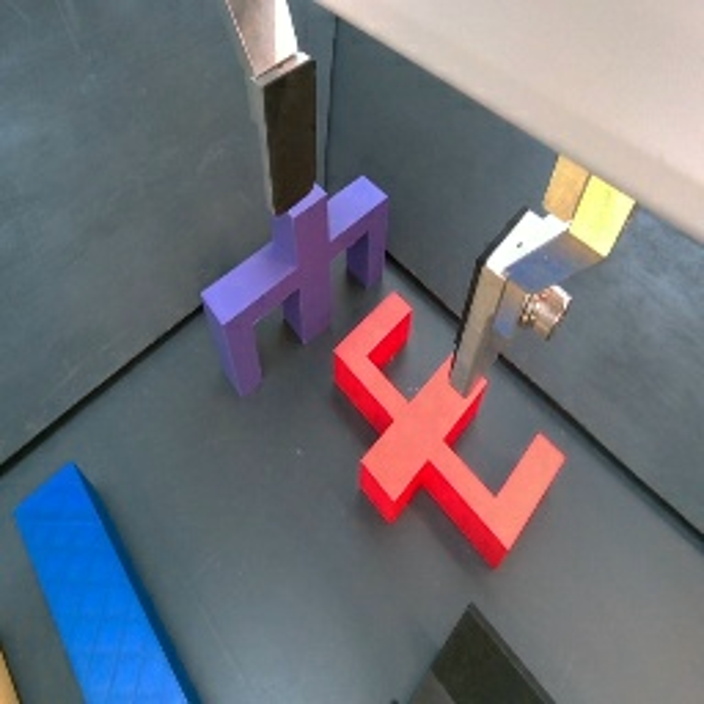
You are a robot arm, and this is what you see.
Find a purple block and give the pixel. x=295, y=284
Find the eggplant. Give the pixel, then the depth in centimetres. not in view
